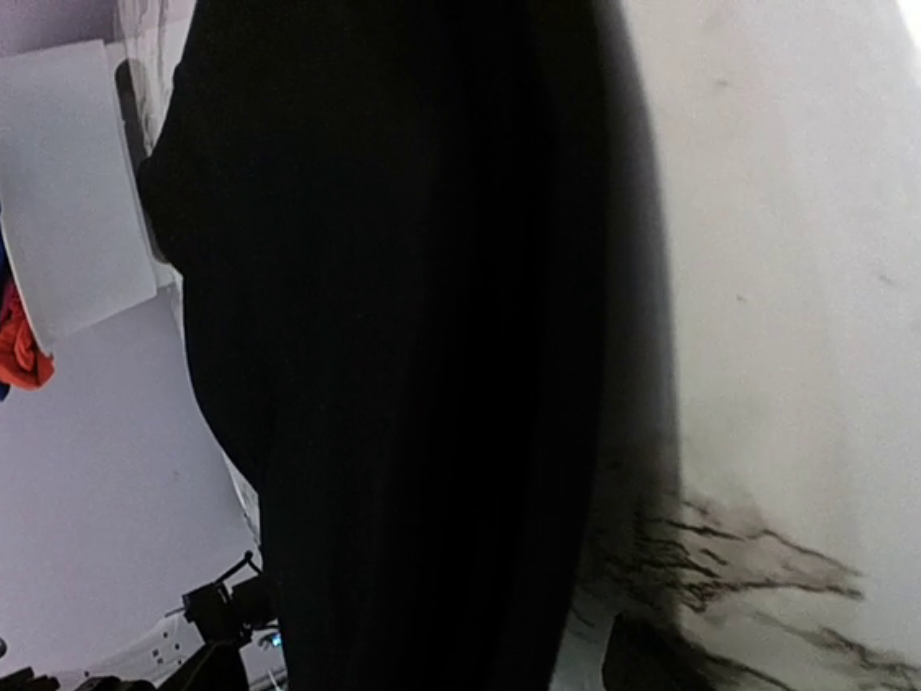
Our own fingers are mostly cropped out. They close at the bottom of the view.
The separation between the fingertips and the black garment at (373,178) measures 88 mm.
